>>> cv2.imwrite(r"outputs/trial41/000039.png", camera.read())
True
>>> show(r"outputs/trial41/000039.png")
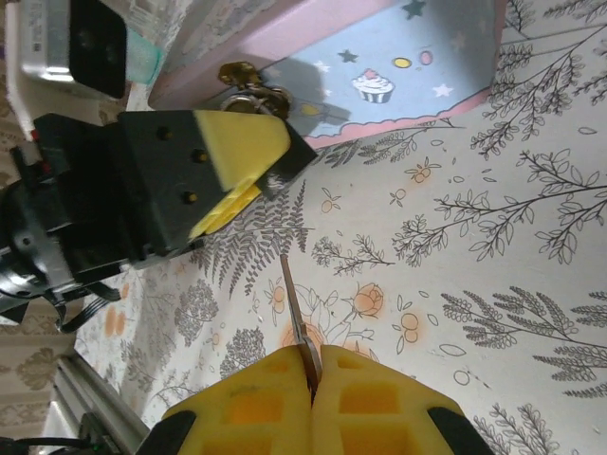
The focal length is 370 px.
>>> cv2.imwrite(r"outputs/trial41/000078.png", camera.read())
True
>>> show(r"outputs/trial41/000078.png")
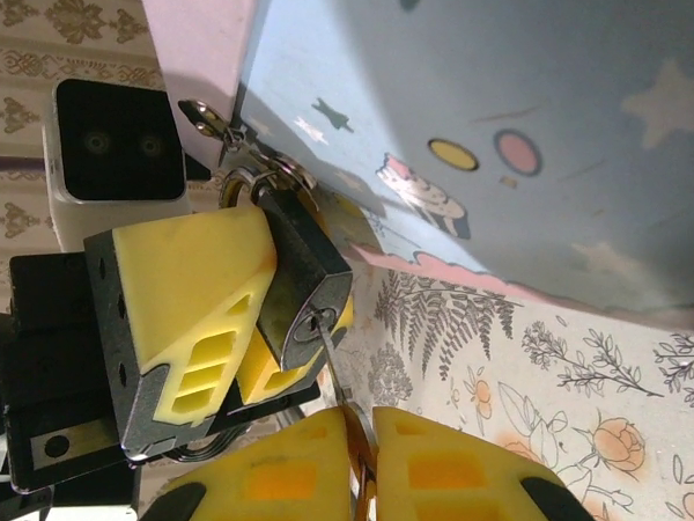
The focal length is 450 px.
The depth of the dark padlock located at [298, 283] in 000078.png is 0.09 metres.
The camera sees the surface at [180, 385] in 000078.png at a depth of 0.11 metres.
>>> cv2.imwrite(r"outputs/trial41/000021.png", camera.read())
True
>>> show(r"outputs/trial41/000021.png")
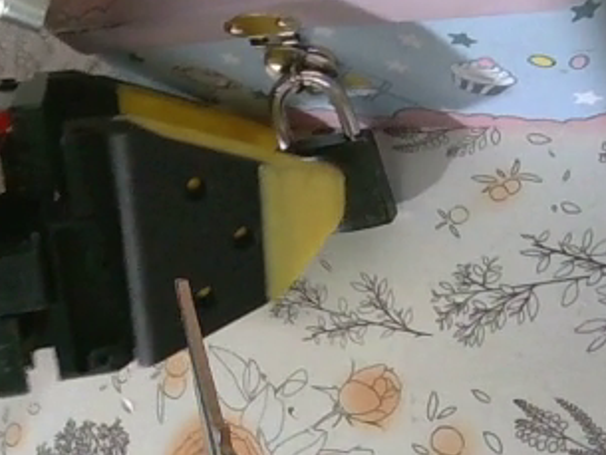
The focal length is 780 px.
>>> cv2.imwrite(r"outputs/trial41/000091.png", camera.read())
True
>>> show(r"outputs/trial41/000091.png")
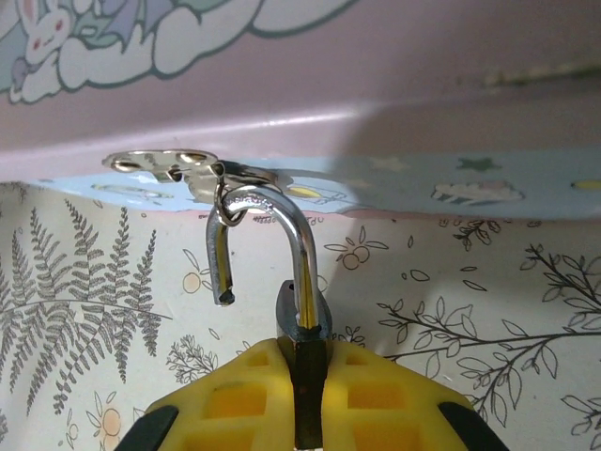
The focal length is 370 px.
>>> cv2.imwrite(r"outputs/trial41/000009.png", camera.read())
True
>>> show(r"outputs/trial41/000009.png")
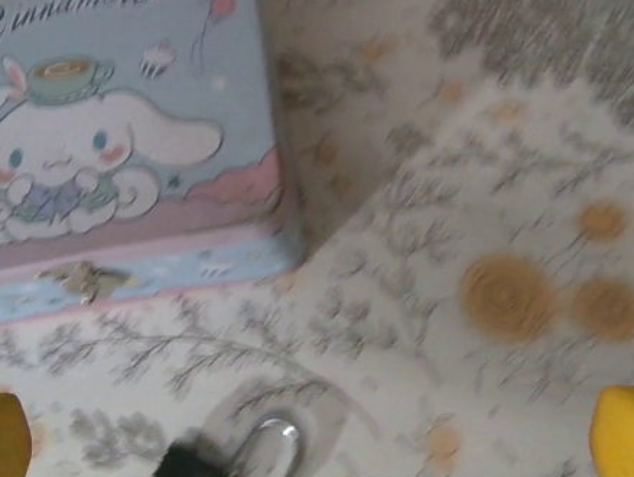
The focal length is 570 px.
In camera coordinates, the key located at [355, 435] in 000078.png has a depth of 0.08 metres.
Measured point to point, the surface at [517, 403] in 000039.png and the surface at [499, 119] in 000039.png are 0.12 metres apart.
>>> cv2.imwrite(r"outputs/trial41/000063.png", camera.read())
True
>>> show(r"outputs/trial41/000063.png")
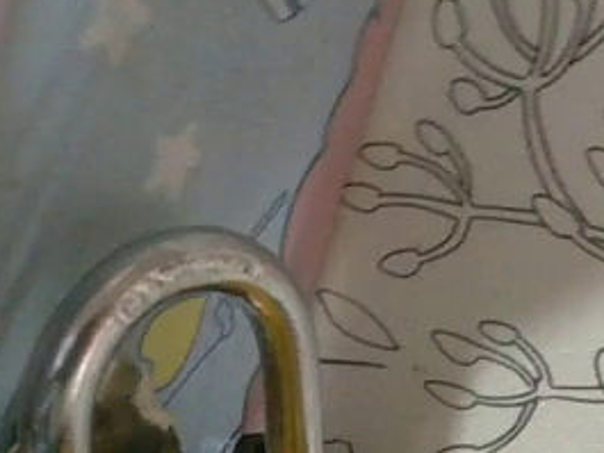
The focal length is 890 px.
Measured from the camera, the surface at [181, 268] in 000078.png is 0.10 metres away.
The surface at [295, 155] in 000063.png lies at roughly 0.10 metres from the camera.
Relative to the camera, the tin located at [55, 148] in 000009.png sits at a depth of 0.21 metres.
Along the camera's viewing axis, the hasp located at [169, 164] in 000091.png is 0.07 metres out.
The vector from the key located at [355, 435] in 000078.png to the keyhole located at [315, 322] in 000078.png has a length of 0.03 metres.
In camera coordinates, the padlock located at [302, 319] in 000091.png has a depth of 0.08 metres.
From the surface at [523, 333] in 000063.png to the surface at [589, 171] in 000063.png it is 0.02 metres.
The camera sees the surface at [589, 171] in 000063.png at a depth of 0.09 metres.
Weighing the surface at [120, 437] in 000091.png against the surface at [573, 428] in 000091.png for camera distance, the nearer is the surface at [573, 428] in 000091.png.
